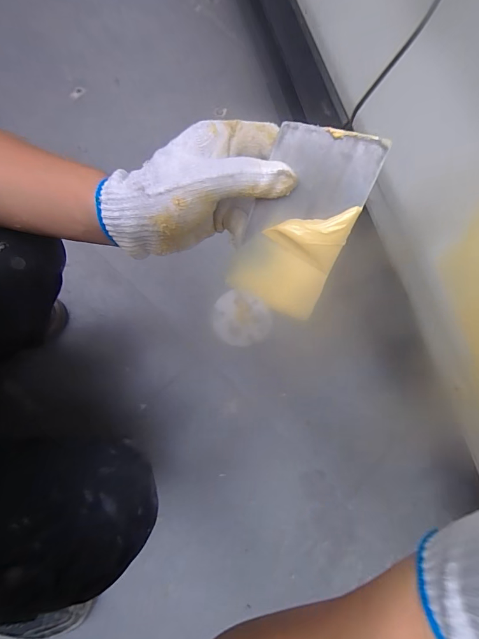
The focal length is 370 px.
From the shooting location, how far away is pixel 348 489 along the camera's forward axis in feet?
2.301

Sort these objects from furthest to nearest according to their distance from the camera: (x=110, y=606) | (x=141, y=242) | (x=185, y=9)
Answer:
1. (x=185, y=9)
2. (x=110, y=606)
3. (x=141, y=242)

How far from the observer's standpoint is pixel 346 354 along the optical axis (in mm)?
754

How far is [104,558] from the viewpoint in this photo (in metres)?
0.353

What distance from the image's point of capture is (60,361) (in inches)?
27.62

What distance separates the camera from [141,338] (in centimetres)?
74.5

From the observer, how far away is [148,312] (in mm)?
757

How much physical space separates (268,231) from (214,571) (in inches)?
25.25

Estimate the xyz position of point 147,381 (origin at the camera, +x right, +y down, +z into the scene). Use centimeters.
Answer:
(-18.0, 12.1, 72.2)

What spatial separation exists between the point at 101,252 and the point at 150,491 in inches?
20.16

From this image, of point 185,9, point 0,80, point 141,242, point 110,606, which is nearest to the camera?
point 141,242

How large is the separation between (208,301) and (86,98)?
1.906 feet

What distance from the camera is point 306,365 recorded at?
75.4 cm

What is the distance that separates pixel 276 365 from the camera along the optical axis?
2.466 feet

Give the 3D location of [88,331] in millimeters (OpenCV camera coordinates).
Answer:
(-298, 23, 730)

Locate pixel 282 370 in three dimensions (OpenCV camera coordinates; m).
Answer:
(0.087, 0.104, 0.751)

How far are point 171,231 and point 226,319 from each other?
0.503m

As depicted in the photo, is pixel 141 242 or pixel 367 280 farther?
pixel 367 280

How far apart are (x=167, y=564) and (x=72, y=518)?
393 mm

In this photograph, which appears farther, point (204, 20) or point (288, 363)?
point (204, 20)

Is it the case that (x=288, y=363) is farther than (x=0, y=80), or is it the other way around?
(x=0, y=80)

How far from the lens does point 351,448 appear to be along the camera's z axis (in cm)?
72.3

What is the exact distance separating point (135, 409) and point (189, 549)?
0.889 ft
